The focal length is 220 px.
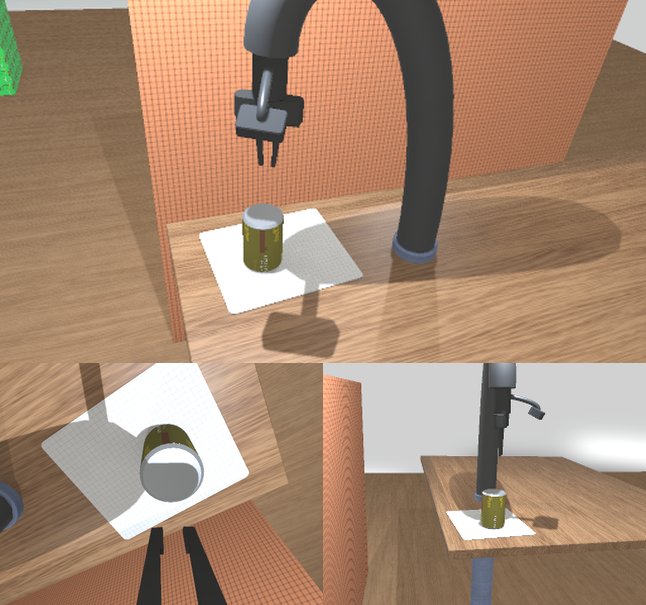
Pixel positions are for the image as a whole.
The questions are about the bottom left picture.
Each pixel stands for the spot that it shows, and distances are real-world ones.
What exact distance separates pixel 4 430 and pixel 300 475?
140.5 centimetres

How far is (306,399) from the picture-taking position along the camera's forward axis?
1.088 meters

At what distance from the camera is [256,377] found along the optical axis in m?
0.309

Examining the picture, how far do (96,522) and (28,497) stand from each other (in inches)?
4.74

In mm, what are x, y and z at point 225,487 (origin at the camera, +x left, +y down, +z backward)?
(-112, 6, -384)

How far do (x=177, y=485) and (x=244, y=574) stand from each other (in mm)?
555

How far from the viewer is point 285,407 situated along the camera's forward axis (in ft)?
3.624

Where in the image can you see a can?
(170,465)

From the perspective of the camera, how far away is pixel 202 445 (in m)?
0.350

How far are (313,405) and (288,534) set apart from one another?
2.707ft

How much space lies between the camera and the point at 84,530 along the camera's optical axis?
0.419 metres

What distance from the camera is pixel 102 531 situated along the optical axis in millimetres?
422

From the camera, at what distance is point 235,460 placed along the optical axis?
0.363m

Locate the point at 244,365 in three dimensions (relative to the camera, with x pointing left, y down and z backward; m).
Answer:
(-0.115, -0.163, -0.303)

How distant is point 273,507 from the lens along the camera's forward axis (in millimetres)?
1369
